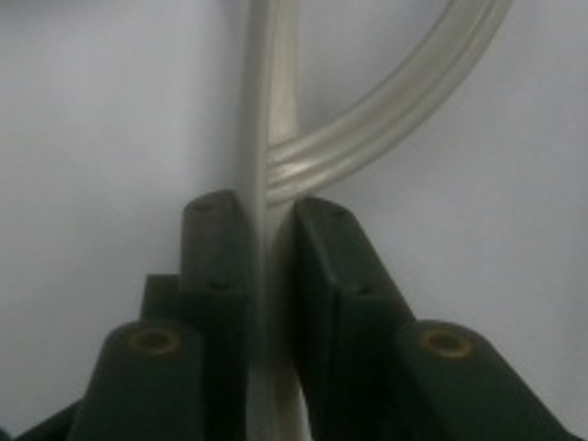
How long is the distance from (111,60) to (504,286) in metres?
0.089

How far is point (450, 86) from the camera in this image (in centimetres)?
10.0

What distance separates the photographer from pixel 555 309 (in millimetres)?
130

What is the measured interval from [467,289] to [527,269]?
1.3 centimetres

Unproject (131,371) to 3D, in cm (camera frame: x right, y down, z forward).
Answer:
(-1.6, 1.5, 6.1)

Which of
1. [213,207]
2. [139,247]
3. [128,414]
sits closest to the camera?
[128,414]

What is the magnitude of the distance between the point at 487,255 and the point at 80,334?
0.080 m

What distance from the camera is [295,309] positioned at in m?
0.094

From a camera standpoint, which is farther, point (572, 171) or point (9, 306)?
point (572, 171)

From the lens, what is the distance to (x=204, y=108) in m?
0.119

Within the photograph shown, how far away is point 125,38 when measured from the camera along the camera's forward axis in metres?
0.117

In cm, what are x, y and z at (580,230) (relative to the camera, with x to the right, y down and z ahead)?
(5.6, 0.2, 13.2)

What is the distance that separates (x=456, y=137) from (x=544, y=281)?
0.033m

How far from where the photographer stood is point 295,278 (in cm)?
9.4

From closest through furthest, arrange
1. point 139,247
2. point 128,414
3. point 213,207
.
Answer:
point 128,414, point 213,207, point 139,247

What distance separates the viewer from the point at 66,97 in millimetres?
114

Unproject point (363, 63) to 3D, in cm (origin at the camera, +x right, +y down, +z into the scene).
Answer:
(1.3, -3.1, 12.5)

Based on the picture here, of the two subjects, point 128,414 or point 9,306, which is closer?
point 128,414

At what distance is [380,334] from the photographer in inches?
2.92

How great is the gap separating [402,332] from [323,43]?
0.236ft

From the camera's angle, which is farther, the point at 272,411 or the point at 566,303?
the point at 566,303

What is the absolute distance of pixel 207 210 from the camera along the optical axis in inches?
3.59
